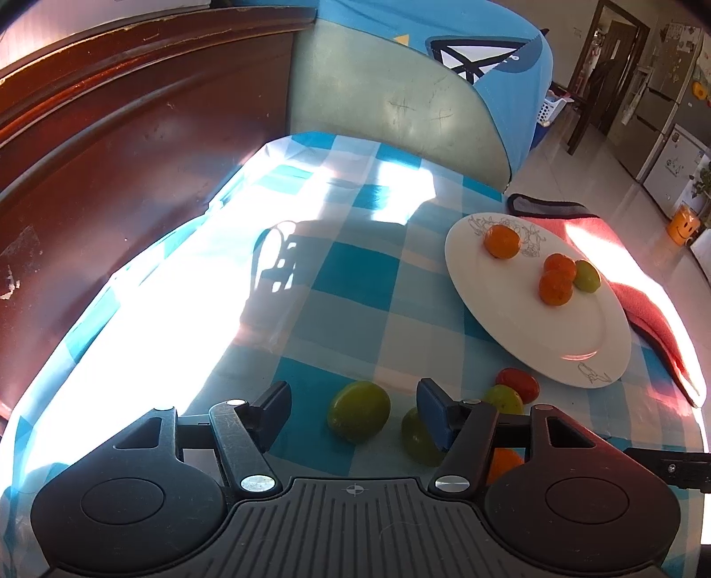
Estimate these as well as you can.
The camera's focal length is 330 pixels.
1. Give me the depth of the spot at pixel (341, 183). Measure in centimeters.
33.3 centimeters.
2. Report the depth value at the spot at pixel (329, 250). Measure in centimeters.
25.9 centimeters.
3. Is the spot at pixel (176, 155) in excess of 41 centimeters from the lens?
No.
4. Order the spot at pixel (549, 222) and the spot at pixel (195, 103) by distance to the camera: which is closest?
The spot at pixel (195, 103).
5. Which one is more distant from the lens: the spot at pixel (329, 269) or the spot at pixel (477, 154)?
The spot at pixel (477, 154).
